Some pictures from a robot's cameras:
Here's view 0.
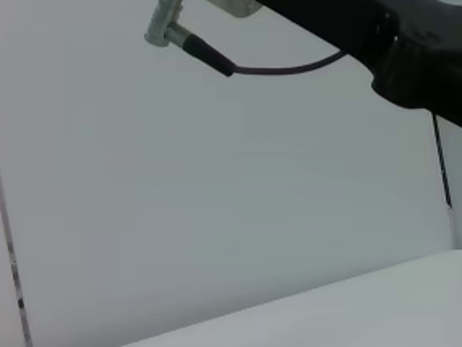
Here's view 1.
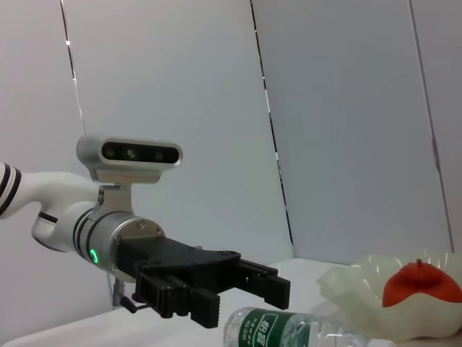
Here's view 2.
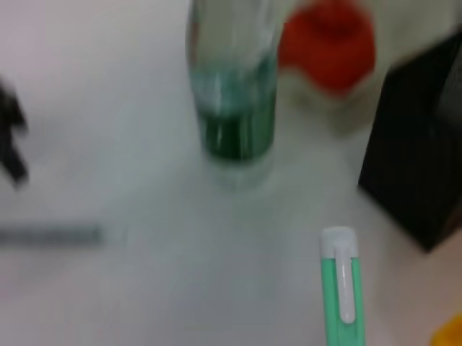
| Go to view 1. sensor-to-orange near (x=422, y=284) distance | 49.1 cm |
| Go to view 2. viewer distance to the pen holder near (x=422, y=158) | 27.1 cm |
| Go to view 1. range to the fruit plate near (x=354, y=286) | 59.5 cm |
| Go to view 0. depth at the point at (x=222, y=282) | 88.9 cm |
